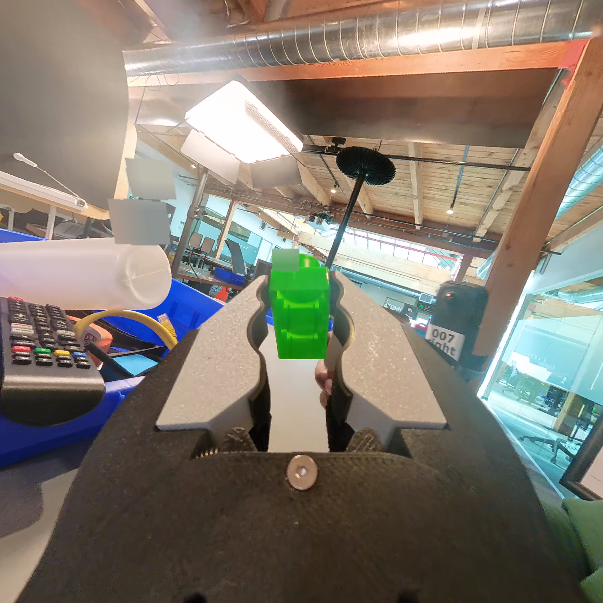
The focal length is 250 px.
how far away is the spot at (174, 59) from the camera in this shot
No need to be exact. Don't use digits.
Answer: Eight feet
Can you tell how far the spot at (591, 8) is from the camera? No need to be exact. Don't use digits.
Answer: Four feet
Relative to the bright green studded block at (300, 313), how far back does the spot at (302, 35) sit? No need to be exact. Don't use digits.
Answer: Five feet
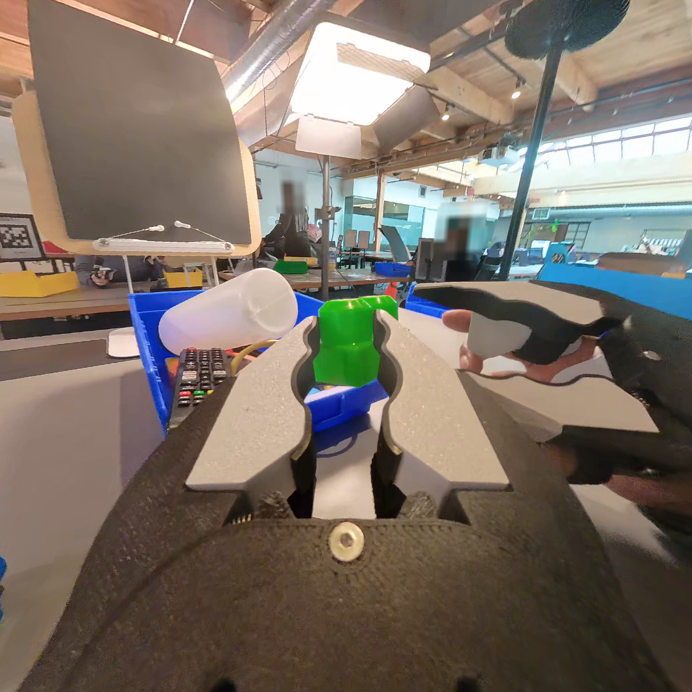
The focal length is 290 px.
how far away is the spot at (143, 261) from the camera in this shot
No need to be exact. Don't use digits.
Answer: Six feet
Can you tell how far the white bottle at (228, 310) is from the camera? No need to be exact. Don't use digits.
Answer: One foot
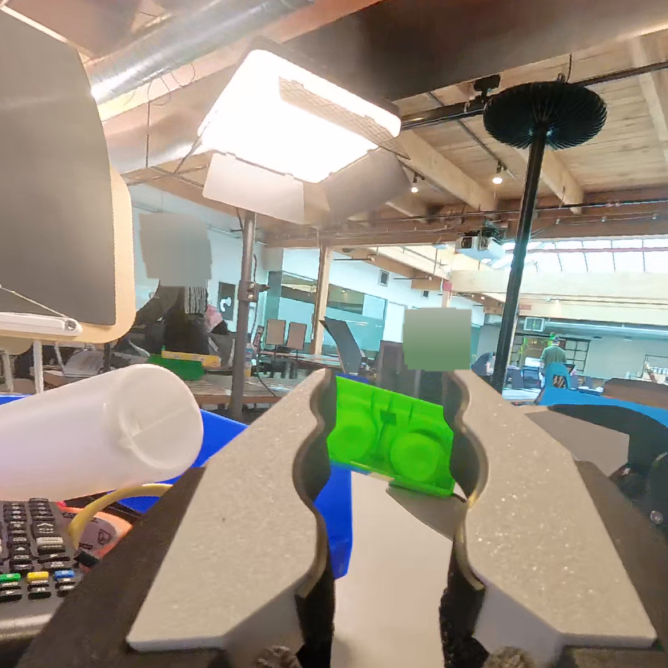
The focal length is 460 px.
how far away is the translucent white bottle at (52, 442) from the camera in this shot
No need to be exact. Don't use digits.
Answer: One foot
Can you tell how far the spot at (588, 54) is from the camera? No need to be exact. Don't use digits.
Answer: Twelve feet
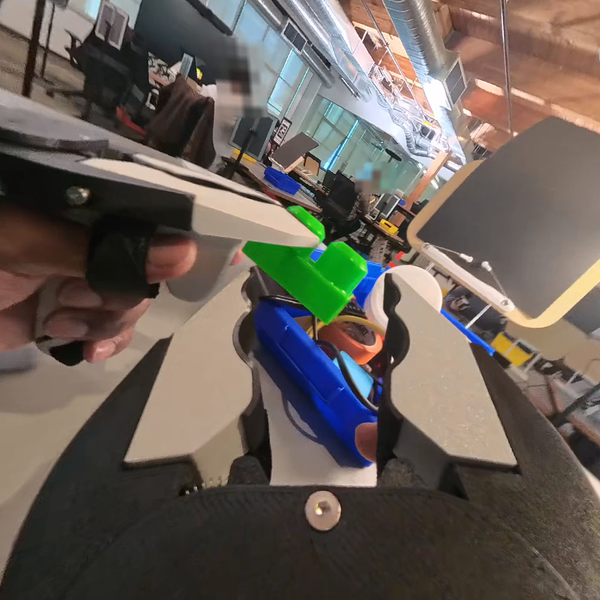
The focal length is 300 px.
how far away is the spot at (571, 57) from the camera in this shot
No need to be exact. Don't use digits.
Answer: Ten feet
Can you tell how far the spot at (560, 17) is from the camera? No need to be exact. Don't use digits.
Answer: Eight feet
